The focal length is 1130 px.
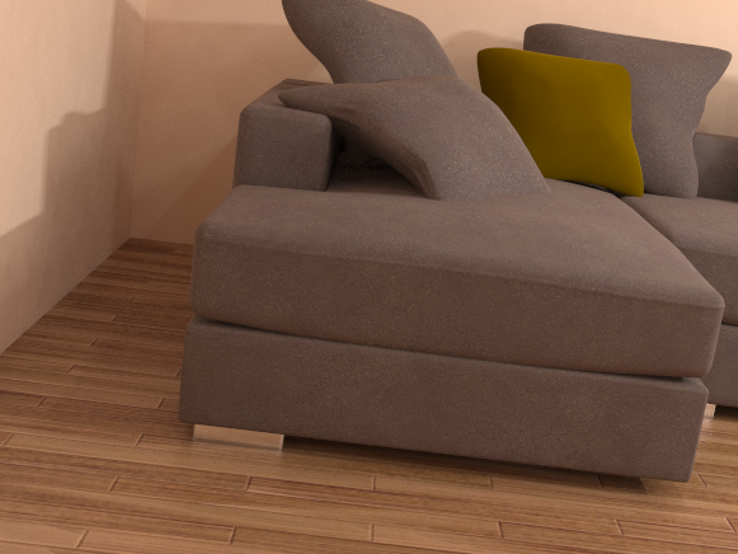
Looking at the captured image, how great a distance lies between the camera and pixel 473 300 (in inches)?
104

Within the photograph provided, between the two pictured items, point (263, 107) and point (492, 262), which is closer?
point (492, 262)

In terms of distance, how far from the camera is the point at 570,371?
268cm

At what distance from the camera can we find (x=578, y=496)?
107 inches

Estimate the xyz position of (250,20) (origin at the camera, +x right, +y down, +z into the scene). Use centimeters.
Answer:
(-47, -102, 455)

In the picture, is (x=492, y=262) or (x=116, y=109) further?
(x=116, y=109)

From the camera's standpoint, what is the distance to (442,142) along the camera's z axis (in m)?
3.15

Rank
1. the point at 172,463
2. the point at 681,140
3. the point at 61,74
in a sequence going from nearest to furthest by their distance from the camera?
1. the point at 172,463
2. the point at 61,74
3. the point at 681,140

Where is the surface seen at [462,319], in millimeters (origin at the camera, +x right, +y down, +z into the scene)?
(222, 100, 2645)

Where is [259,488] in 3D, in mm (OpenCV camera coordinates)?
(-247, 478, 2544)

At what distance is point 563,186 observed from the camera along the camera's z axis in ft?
12.1

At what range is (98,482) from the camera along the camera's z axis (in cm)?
248

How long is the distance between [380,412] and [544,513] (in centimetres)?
45

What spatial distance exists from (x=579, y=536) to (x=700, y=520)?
1.18ft

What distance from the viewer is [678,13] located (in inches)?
177

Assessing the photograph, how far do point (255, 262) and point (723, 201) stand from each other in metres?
2.15

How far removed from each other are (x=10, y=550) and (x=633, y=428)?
1.44 meters

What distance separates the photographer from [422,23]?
4127 millimetres

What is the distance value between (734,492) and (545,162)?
1.43 metres

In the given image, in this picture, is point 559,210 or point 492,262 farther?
point 559,210

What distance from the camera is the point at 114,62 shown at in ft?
13.6

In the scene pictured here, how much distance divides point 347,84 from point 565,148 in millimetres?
922

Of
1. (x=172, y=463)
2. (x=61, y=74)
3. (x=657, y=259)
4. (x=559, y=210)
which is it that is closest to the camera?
(x=172, y=463)
